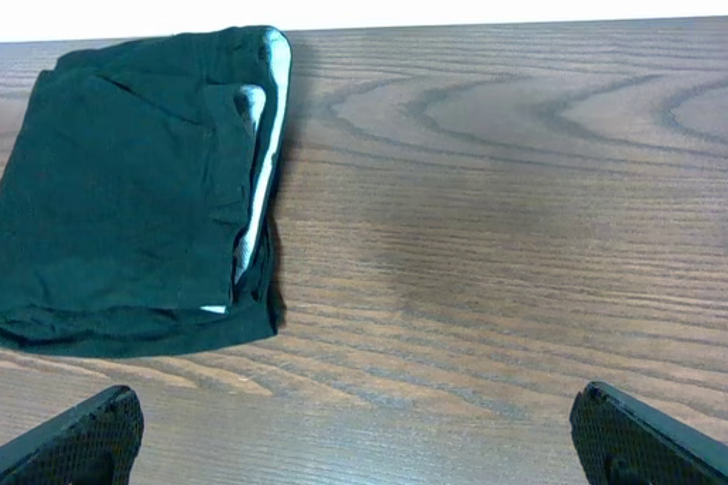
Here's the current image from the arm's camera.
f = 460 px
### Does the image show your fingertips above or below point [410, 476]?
above

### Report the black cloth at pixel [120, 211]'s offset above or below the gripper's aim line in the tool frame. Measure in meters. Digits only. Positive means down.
0.061

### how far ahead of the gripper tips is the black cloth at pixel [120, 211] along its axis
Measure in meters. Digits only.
0.264

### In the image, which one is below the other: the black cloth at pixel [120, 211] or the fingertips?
the fingertips

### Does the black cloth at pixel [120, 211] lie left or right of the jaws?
left

